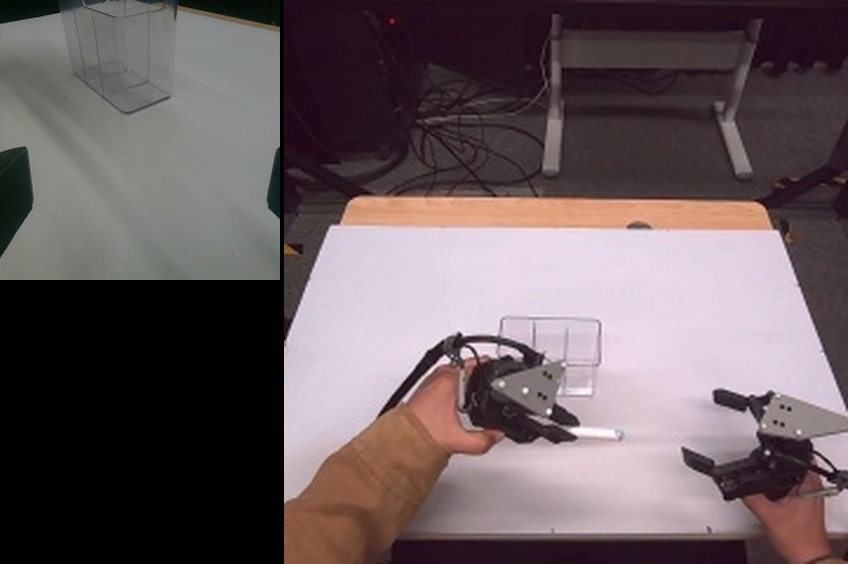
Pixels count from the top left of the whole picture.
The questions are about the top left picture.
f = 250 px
More than 41 centimetres between the camera and point (270, 125)? Return a boolean.
false

Please report the distance between the lens and the box @ (123, 47). Tell me briefly.
Roughly 20.8 centimetres.

I'd like the distance from the camera to point (56, 149). Tell me briefly.
Estimated at 20.3 centimetres.

Point (51, 85) is how far from the camera? Tell me briefly.
Roughly 29.2 centimetres.

Can you measure the box @ (123, 47) to point (259, 138)? Tell me briefly.
Estimated: 13.5 centimetres.

In this image, which is closer: point (155, 83) or point (213, 18)? Tell me briefly.
Point (155, 83), I think.

closer one? point (259, 138) / point (143, 231)
Tell me briefly.
Should be point (143, 231).

